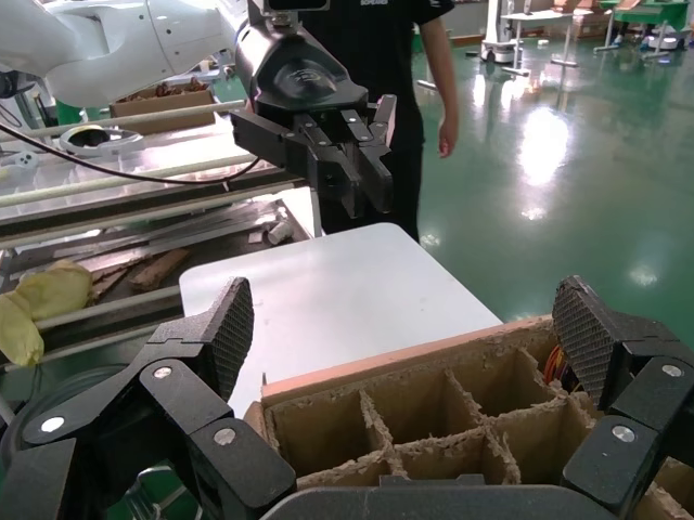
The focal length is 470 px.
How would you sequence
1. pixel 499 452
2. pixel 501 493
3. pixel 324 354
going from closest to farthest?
pixel 501 493 < pixel 499 452 < pixel 324 354

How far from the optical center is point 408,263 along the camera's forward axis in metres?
1.136

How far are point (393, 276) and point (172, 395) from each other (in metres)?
1.008

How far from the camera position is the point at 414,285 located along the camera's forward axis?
1059mm

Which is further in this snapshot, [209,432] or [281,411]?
[281,411]

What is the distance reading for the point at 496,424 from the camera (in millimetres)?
424

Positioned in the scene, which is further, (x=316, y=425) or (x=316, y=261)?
(x=316, y=261)

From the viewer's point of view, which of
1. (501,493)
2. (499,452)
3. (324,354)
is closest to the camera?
(501,493)

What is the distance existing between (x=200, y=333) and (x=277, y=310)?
906 millimetres

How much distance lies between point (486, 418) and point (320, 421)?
161mm

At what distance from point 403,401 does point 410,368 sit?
0.131ft

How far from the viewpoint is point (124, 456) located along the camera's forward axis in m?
0.096

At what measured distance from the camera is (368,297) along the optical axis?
1.033 meters

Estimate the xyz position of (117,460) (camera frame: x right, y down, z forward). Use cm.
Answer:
(-4.5, 4.0, 9.5)

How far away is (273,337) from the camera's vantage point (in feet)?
3.092

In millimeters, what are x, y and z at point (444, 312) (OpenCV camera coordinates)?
(202, 109, 972)

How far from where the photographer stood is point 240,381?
2.776ft

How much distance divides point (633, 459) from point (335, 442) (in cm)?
44.6

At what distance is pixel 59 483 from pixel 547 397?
471 mm

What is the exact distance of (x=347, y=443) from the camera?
1.607 ft

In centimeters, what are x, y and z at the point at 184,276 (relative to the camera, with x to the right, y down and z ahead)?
(-38.3, 4.0, 114.2)

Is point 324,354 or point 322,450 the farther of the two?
point 324,354

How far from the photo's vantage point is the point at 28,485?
0.244ft
